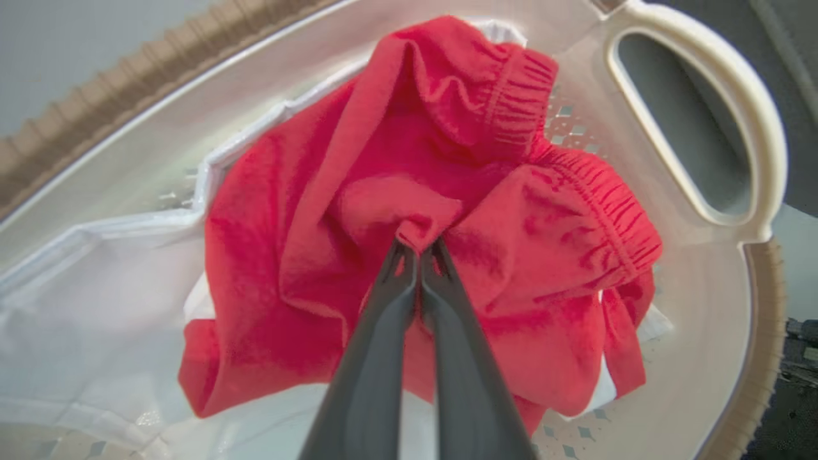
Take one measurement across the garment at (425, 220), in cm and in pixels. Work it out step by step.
Real size ≈ 17.5 cm
Edges: (210, 211), (655, 231)
Apparent size = √((655 − 210)² + (231 − 211)²) = 445 px
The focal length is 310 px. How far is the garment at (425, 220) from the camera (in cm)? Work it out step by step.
Distance from the camera = focal length × real size / apparent size = 310 × 17.5 / 445 = 12.2 cm
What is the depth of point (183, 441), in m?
0.152
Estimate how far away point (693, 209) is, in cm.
14.6
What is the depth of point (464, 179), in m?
0.126
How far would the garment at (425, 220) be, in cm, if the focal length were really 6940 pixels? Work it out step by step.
Distance from the camera = focal length × real size / apparent size = 6940 × 17.5 / 445 = 272.9 cm
